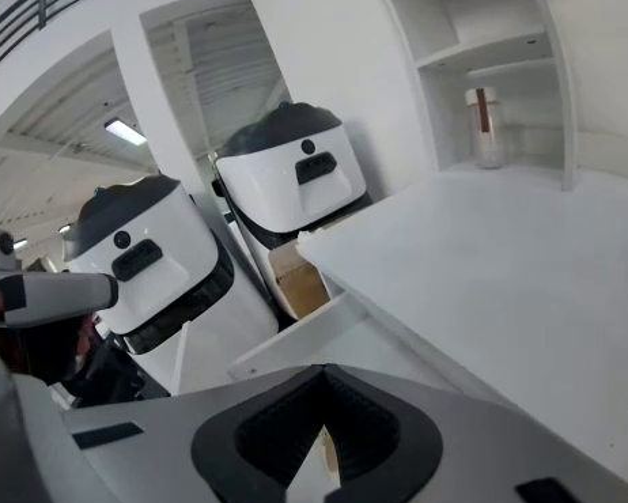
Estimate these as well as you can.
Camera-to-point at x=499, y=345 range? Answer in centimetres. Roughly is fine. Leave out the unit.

9

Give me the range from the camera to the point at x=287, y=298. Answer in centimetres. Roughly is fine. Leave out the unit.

48

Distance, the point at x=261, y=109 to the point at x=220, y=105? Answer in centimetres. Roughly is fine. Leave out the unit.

93

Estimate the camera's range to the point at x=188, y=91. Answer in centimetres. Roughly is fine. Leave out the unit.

207

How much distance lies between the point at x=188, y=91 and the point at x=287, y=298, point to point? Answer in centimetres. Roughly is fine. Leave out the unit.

309

